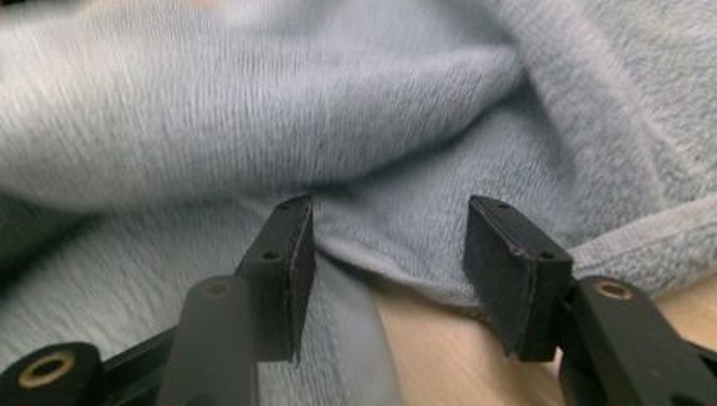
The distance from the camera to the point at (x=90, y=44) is 10 cm.
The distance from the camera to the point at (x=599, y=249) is 9 cm.
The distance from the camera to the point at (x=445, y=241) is 11 cm.
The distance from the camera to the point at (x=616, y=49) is 12 cm.
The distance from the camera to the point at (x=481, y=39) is 13 cm.
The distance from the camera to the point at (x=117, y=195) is 10 cm.
